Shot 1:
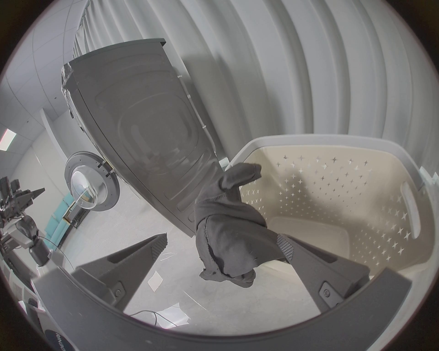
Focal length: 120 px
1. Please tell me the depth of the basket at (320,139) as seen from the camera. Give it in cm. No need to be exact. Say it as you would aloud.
Twenty-one centimetres.
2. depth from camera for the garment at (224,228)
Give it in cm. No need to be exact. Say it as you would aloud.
Thirteen centimetres.
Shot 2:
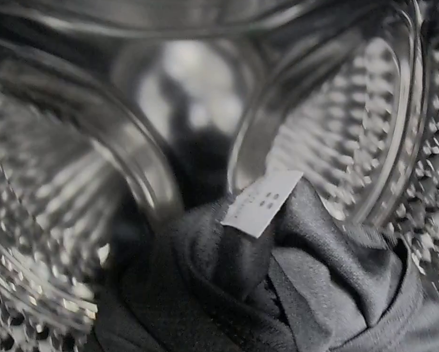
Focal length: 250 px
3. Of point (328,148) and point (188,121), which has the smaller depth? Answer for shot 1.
Point (328,148).
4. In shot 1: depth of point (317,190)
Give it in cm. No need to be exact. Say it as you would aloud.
Twenty-eight centimetres.
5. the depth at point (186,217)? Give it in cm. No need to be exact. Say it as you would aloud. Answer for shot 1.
Forty-nine centimetres.
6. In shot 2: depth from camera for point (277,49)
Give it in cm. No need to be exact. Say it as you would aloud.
Eighteen centimetres.
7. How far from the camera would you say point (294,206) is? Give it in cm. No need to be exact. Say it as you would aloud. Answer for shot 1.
Thirty-seven centimetres.
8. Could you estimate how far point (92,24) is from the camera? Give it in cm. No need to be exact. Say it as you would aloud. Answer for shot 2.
Sixteen centimetres.
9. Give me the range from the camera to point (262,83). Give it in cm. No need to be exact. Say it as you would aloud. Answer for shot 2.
Eighteen centimetres.
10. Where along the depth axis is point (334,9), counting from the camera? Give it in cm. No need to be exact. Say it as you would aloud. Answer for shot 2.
Eighteen centimetres.
